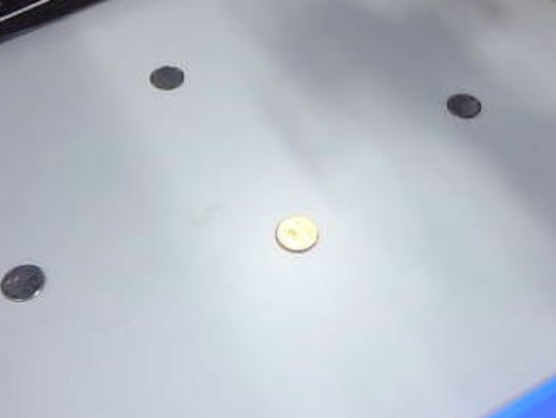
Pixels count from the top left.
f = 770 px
Query: From the camera, how far is the surface at (x=425, y=398)?
Options: 31.8 centimetres | 18.5 centimetres
Result: 31.8 centimetres
Query: Depth estimate for the surface at (x=293, y=204), please.
Options: 37.6 centimetres | 19.0 centimetres
Result: 37.6 centimetres
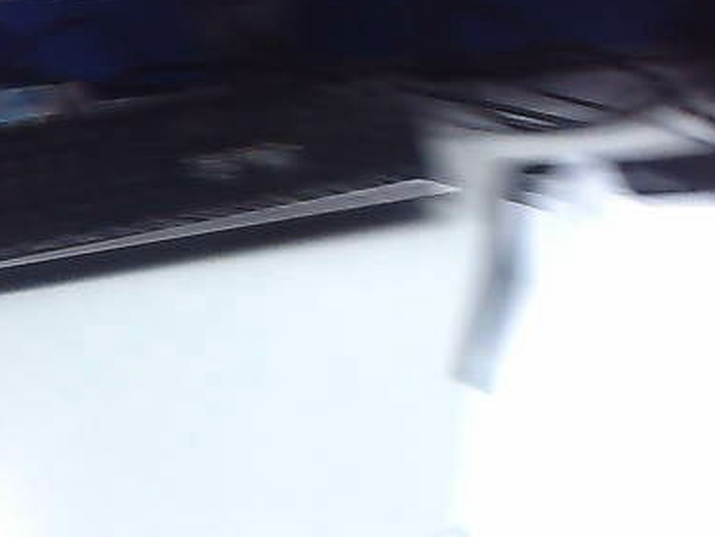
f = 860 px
Query: From the camera, how far is the surface at (x=347, y=147)?
Options: 15.0 centimetres | 49.0 centimetres | 27.1 centimetres | 8.3 centimetres
Result: 49.0 centimetres
Query: Depth estimate for the surface at (x=513, y=395), please.
Options: 37.7 centimetres | 17.4 centimetres
Result: 37.7 centimetres
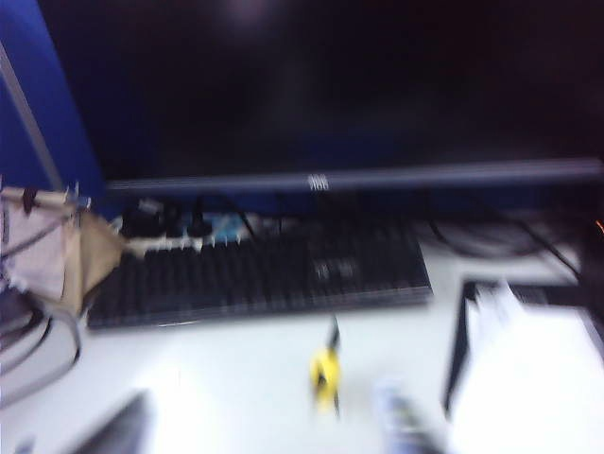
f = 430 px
Query: From the camera, how far is the surface at (x=164, y=77)?
Options: 135.3 centimetres | 79.5 centimetres | 46.7 centimetres | 27.5 centimetres
Result: 46.7 centimetres
Query: Depth estimate for the surface at (x=429, y=188), please.
Options: 63.2 centimetres | 35.0 centimetres | 114.0 centimetres
Result: 63.2 centimetres
